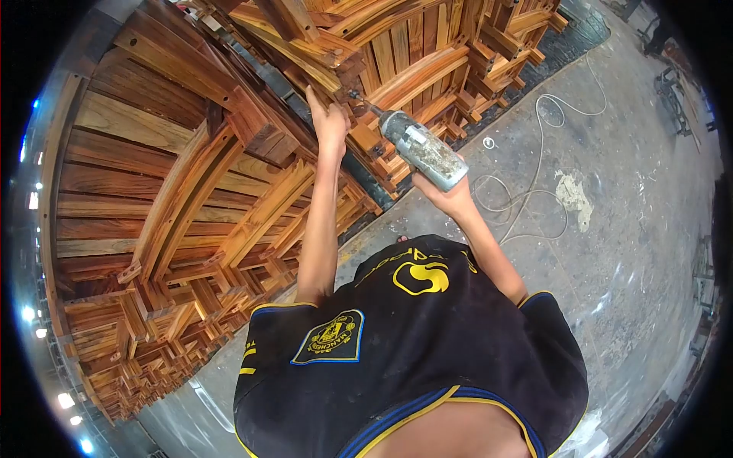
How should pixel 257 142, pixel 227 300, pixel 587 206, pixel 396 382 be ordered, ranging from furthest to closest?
pixel 587 206 > pixel 227 300 > pixel 257 142 > pixel 396 382

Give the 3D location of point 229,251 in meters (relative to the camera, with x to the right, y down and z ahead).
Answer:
(-0.419, 0.057, 0.599)

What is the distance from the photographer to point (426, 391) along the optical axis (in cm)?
14.2

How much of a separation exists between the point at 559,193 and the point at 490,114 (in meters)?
0.735

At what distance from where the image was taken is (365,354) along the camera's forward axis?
0.180 metres

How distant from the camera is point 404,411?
130 mm

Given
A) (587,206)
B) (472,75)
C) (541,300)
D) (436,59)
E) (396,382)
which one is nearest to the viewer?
(396,382)

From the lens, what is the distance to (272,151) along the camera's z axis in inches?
11.37

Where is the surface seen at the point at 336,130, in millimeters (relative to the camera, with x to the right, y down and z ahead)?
(-59, -171, 366)

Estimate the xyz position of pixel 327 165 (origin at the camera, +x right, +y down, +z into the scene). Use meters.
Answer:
(-0.073, -0.111, 0.374)

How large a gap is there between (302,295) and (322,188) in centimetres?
17.9

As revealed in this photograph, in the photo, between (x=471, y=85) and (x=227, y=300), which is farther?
(x=227, y=300)

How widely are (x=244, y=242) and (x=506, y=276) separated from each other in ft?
2.103

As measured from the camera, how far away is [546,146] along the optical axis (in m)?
1.231

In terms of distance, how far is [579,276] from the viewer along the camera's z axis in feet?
3.962

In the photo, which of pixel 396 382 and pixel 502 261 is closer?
pixel 396 382

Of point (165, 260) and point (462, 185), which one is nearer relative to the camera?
point (462, 185)

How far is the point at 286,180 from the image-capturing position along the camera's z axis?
0.568 meters

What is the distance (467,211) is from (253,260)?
0.816m

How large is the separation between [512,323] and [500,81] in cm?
134.7

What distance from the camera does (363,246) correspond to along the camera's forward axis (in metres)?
1.462

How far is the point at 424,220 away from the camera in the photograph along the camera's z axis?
4.592ft

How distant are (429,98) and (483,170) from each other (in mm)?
772
